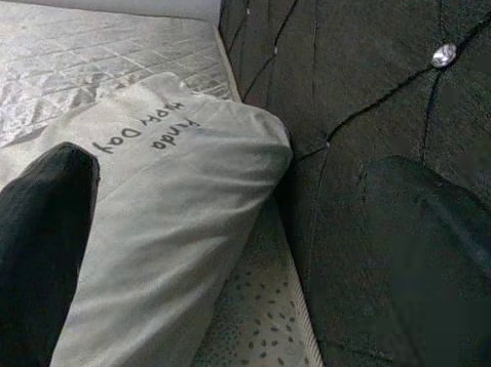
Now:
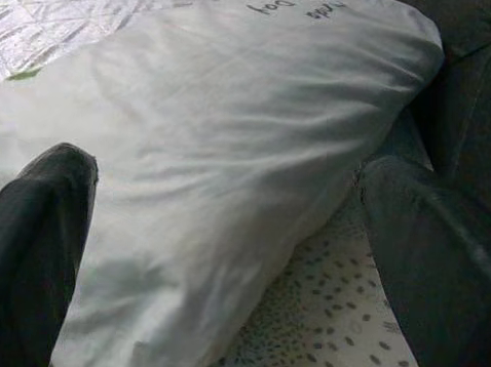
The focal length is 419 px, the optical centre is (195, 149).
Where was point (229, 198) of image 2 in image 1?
out of view
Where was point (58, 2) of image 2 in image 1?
out of view
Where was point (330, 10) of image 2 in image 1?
[176, 133]
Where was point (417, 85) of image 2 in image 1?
[268, 189]
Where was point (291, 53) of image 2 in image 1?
[132, 204]
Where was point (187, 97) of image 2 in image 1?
hidden
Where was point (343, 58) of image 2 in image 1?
[188, 194]
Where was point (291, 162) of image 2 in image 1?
[129, 349]
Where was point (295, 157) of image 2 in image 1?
[134, 340]
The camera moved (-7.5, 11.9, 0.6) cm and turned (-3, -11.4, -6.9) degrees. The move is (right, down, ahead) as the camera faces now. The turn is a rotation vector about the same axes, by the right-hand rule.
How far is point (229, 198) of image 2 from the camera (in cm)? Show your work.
Same point in image 1: out of view, so can't triangulate
Estimated depth ≈ 27.5 cm
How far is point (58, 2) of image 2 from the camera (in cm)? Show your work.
Same point in image 1: out of view, so can't triangulate
Estimated depth ≈ 83.9 cm
